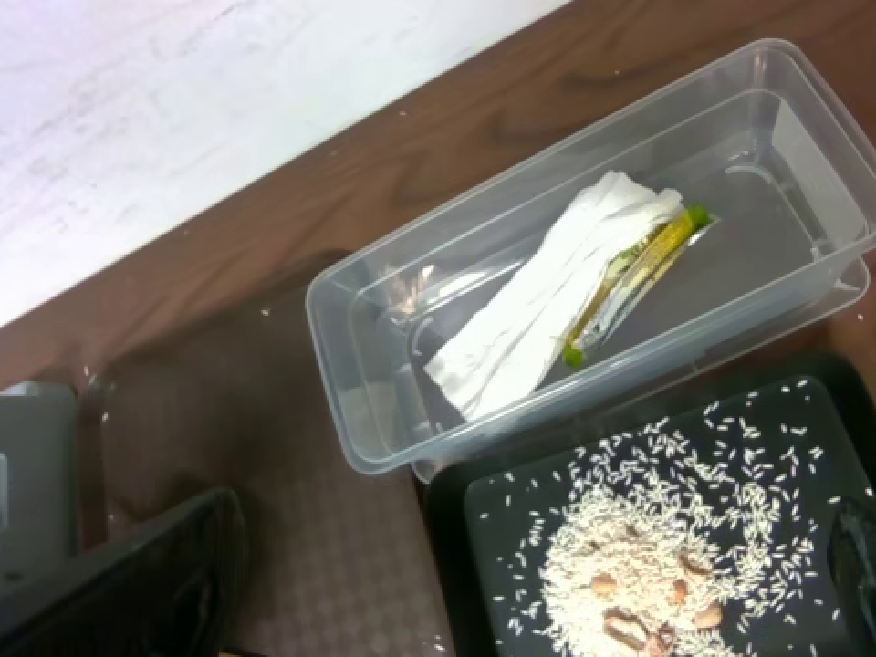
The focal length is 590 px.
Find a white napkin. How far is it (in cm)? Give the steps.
Pixel: (488, 367)
Edges: (454, 406), (647, 188)
Size in the image = sqrt((647 - 454)**2 + (406 - 188)**2) = 291 px
Physical size ~ 19.6 cm
Distance from the camera = focal length * physical size / size in the image = 590 * 19.6 / 291 = 39.7 cm
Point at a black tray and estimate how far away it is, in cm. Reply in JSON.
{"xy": [823, 407], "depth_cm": 35.7}
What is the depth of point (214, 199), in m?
0.549
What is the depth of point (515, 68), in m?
0.490
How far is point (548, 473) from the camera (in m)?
0.396
